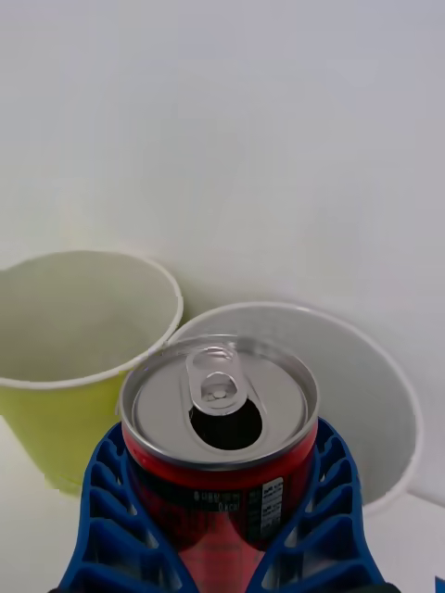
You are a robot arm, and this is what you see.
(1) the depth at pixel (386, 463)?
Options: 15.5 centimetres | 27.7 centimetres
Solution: 27.7 centimetres
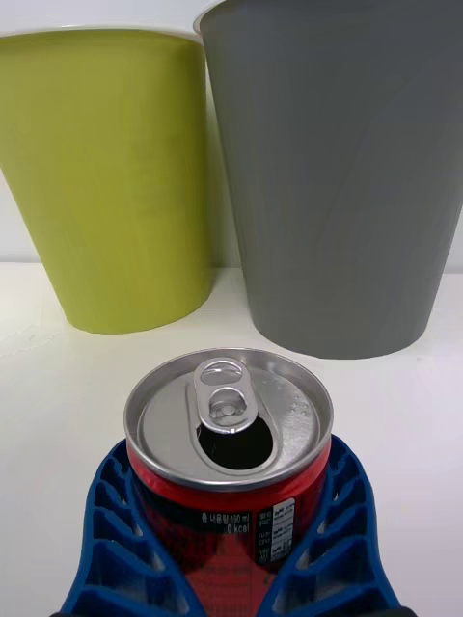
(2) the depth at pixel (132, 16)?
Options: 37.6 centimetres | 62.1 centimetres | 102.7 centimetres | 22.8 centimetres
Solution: 37.6 centimetres
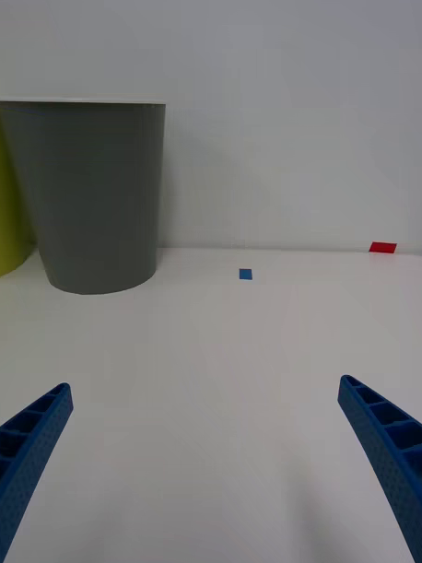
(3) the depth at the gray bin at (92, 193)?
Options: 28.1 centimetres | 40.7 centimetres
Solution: 40.7 centimetres
